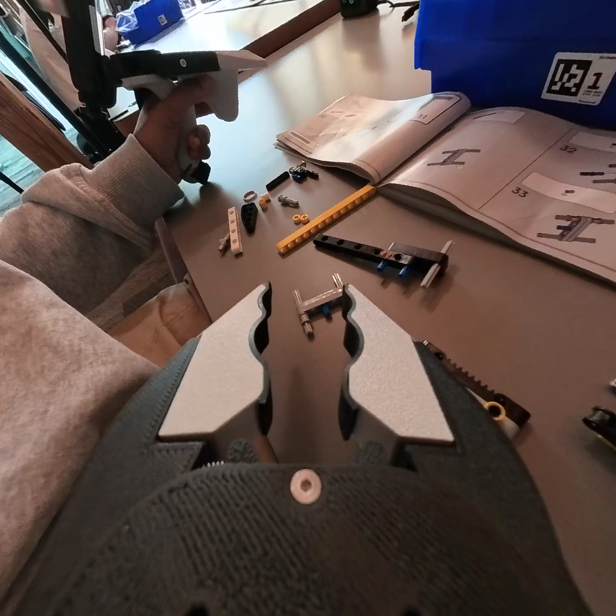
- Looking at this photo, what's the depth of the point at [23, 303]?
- 21.4 centimetres.
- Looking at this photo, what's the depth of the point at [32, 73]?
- 50.4 centimetres.
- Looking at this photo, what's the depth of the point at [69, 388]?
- 15.9 centimetres.
